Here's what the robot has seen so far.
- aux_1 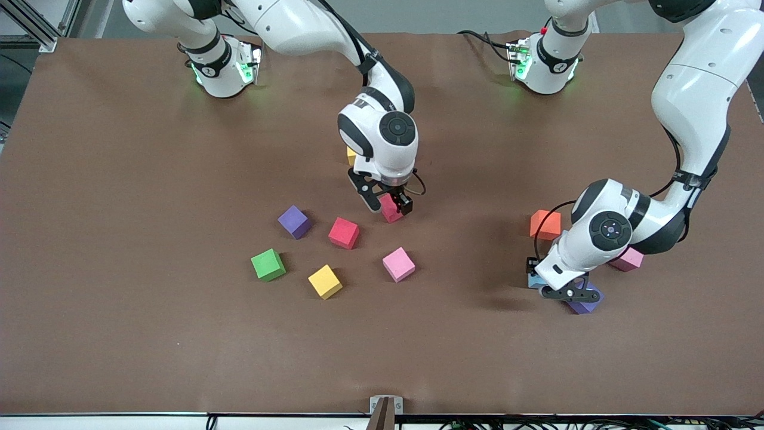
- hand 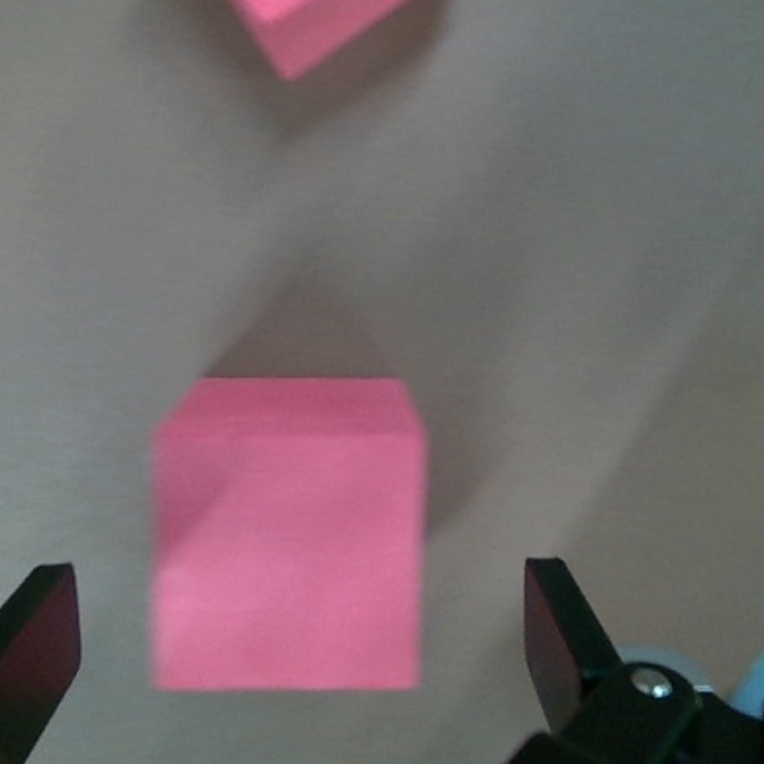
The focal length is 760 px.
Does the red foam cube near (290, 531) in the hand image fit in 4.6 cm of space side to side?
no
